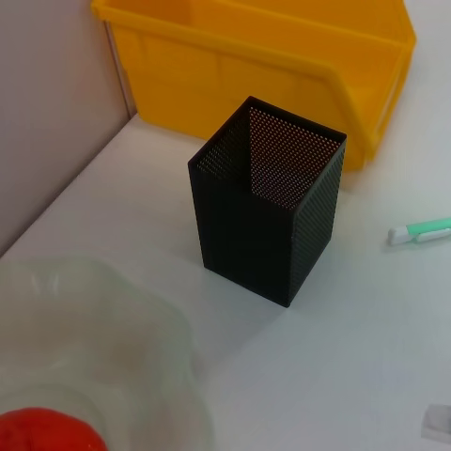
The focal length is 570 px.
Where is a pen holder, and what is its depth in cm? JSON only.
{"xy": [268, 211], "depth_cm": 32.5}
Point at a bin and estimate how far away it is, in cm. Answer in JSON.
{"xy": [264, 55], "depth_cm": 38.9}
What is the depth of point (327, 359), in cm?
38.0
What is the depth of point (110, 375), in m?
0.37
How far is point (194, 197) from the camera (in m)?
0.35
